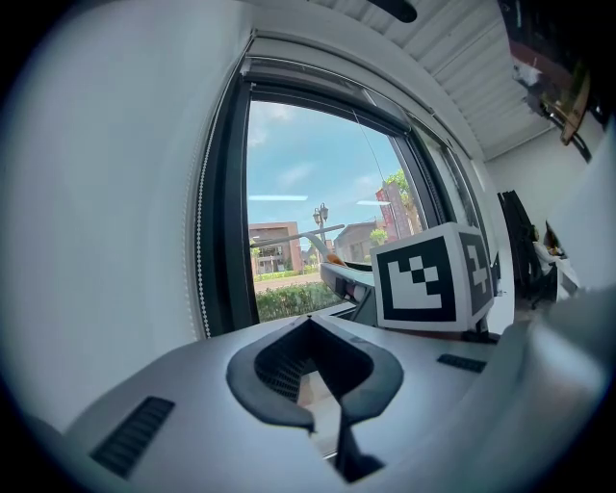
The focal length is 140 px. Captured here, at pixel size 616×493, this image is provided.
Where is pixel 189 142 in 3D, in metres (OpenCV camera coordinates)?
(-0.170, -0.147, 0.147)

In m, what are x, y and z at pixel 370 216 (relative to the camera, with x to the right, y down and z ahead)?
(0.220, -0.104, 0.488)

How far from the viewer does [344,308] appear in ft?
1.01

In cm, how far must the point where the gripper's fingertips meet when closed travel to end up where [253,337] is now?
5.4

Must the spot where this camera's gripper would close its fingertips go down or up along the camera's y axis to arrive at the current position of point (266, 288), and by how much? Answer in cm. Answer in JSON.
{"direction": "down", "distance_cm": 4.7}

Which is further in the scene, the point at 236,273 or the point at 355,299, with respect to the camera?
the point at 236,273

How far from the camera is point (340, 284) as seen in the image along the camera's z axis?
0.518 feet

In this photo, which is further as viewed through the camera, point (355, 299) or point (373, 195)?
point (373, 195)

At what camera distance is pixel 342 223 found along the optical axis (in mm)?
439

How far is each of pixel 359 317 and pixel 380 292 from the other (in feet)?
0.12

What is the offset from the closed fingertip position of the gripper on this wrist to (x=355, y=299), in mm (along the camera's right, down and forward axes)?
(42, 4, 33)

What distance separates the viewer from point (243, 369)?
0.05 m

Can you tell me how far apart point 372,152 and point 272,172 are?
49.1cm

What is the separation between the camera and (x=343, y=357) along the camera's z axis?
2.71 inches

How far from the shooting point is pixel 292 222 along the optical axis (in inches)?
15.05

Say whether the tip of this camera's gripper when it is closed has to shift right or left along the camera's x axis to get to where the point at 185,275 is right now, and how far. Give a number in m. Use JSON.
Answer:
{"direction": "left", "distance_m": 0.158}

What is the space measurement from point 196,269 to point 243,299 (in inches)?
3.47

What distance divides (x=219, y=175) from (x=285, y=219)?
18.9 cm

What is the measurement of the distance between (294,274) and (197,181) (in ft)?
0.92

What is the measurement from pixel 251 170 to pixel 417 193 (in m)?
0.75

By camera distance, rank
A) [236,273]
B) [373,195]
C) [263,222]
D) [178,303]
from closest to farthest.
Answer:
[178,303]
[236,273]
[263,222]
[373,195]

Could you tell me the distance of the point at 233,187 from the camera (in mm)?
246

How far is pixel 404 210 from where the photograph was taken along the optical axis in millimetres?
572

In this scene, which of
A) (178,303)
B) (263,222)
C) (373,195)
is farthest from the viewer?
(373,195)

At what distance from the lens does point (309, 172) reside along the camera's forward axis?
43.0 cm

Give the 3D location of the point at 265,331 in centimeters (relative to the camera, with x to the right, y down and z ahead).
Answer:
(-2.6, 5.3, 7.9)
